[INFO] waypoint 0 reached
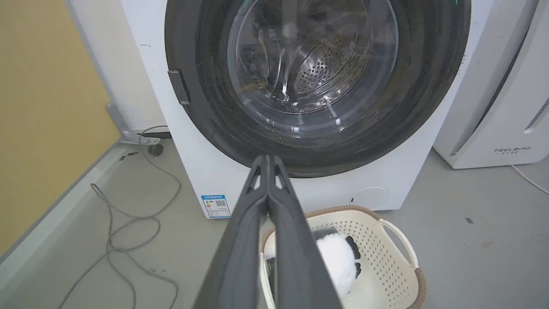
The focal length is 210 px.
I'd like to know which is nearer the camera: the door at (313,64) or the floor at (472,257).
Going with the door.

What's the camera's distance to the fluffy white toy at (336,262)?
Maybe 17.2 in.

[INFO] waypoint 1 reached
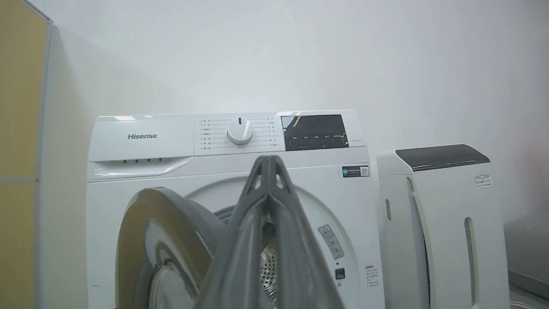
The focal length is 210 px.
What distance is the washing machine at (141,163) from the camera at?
Somewhere near 16.1 in.

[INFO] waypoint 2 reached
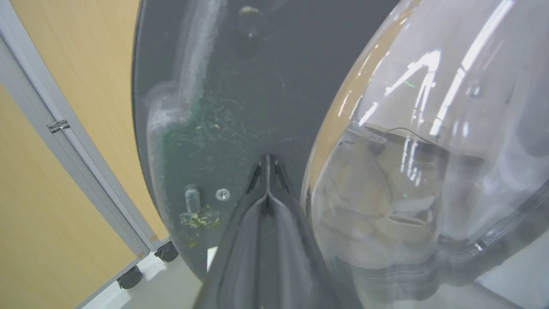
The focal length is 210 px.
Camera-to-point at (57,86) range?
Looks like 14.2 in.

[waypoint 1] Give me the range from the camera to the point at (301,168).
It's roughly 18.1 in from the lens.

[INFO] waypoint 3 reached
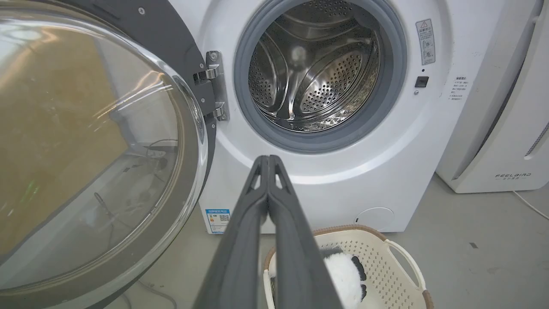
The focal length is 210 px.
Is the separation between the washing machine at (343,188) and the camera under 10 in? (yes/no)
no

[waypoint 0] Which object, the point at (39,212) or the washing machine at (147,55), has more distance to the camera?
Probably the point at (39,212).

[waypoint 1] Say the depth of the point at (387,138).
Looks like 39.5 in.

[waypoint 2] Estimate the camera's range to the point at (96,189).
It's roughly 16.4 in from the lens.

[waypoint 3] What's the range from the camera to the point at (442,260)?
Estimated at 22.7 in.

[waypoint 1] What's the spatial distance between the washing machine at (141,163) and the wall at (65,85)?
They're about 33.4 in apart.

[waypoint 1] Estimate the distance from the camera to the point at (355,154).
I'd estimate 19.2 in.

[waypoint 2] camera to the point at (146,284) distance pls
It's roughly 21.8 in from the lens.

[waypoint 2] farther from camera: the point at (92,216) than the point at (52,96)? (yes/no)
yes

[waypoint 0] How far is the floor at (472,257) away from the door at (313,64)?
26.2 in

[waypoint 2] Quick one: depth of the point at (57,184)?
The depth is 15.6 in.

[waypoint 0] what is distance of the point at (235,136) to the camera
Looks like 17.3 in.

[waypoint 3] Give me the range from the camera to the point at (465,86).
The camera is 15.3 in from the point at (465,86).

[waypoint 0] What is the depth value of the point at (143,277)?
Somewhere near 22.4 in.

